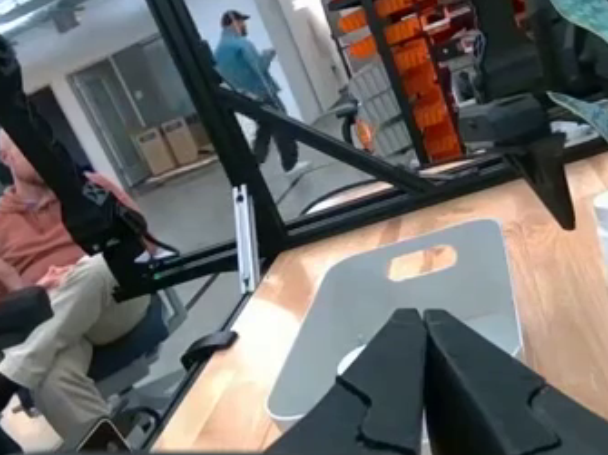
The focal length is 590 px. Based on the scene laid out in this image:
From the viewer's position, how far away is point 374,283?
0.465m

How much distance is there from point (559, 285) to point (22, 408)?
1.596 metres

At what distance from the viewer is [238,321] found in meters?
0.661

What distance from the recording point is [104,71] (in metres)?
4.764

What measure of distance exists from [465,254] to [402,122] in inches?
98.44

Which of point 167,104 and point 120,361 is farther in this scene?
point 167,104

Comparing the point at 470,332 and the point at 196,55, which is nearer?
the point at 470,332

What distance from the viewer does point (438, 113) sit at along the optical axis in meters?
2.713

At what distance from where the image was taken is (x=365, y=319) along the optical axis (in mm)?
470

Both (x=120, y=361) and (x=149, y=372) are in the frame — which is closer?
(x=120, y=361)

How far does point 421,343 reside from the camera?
0.086 meters

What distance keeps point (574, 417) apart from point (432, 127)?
281.0 cm

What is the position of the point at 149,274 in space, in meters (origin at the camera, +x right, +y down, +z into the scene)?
(-0.229, 0.071, 0.908)

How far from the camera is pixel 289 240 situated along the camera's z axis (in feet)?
2.725

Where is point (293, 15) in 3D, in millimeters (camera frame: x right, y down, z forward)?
(-72, -1629, 4539)

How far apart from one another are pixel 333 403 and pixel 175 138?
4950 millimetres

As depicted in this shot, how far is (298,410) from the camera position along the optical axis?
35.5 cm

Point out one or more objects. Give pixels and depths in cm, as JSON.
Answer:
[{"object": "table", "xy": [594, 347], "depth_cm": 37.7}]
